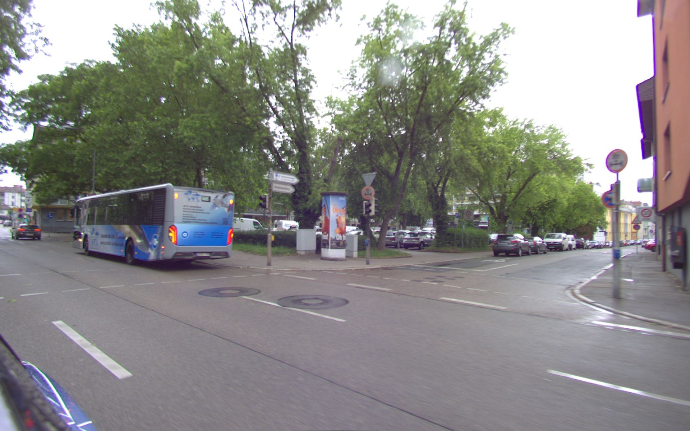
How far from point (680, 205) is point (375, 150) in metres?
14.4

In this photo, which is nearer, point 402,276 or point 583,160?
point 402,276

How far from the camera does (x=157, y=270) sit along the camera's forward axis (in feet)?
40.8

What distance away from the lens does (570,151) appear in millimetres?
36125

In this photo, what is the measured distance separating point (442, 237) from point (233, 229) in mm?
20372

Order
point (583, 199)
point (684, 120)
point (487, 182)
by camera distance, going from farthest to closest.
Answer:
point (583, 199) > point (487, 182) > point (684, 120)

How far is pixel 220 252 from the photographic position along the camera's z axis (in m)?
12.6

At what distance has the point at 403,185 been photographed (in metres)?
23.1

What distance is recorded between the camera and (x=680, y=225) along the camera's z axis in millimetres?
12334

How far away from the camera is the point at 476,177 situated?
2885cm

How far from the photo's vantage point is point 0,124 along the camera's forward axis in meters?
16.9

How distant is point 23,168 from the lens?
3741 centimetres

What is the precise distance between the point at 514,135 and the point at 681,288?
28.5m

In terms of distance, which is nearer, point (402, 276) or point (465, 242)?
point (402, 276)

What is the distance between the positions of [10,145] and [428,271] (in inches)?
1802

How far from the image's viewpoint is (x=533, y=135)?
34.4 m

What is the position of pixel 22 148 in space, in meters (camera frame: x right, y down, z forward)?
(-36.87, -7.43, 41.62)

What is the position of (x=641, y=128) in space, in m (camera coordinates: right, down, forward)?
(25.52, -7.04, 30.30)

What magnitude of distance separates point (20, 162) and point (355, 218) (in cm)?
3944

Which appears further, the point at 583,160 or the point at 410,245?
the point at 583,160

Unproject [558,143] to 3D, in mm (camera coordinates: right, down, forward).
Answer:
(22317, -7015, 36531)

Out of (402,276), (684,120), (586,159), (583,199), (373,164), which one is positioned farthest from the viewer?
(583,199)

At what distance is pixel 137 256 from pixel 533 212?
52.6m
